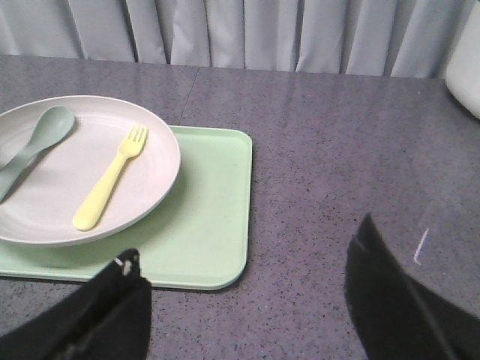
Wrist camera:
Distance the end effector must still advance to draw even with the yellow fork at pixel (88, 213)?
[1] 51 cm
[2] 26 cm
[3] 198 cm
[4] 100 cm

[2]

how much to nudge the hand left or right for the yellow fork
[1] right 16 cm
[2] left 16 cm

[2]

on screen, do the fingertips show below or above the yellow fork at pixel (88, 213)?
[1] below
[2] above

[1]

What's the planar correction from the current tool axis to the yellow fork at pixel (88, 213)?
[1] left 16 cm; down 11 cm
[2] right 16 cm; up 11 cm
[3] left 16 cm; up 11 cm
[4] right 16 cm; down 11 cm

[1]

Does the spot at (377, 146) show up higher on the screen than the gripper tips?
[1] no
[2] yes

[2]

